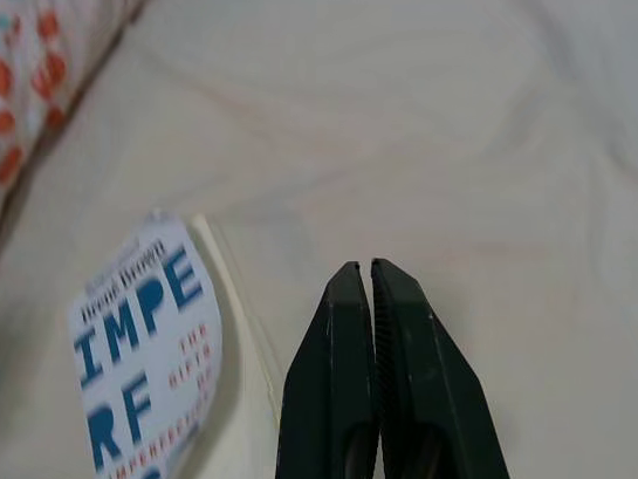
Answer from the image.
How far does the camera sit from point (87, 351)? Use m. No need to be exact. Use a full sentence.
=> Measured from the camera, point (87, 351) is 0.35 m away.
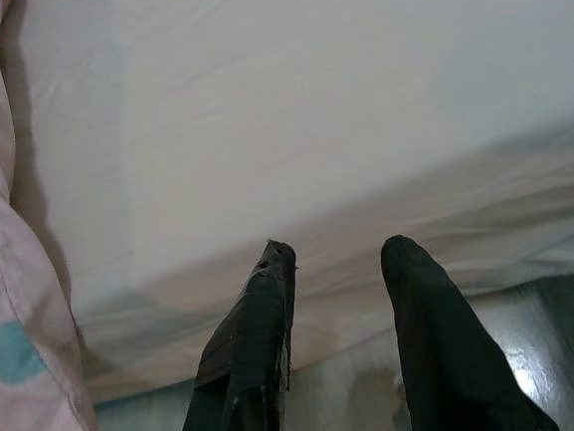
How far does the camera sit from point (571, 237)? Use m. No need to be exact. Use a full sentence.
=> Measured from the camera, point (571, 237) is 0.26 m away.
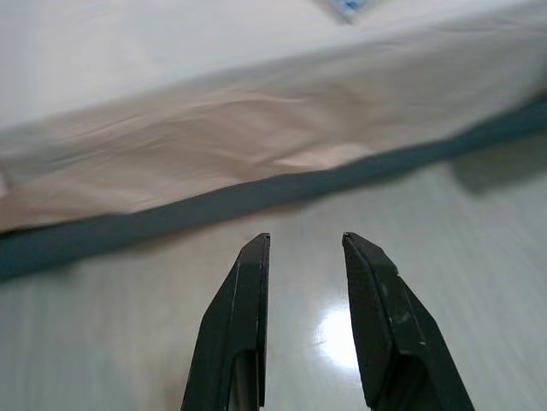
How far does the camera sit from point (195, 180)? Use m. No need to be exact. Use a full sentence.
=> Measured from the camera, point (195, 180) is 0.52 m away.
